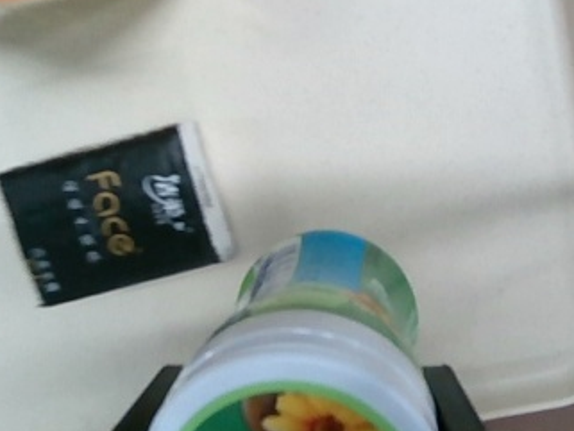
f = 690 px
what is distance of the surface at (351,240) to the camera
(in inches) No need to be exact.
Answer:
7 in or so.
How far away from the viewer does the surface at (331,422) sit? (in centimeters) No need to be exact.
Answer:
12 cm or so.
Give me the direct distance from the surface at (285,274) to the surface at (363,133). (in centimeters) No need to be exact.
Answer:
Approximately 12 cm.
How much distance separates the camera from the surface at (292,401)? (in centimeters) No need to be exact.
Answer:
Roughly 12 cm from the viewpoint.
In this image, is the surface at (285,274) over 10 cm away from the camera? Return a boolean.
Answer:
true
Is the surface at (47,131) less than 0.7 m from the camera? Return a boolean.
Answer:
true
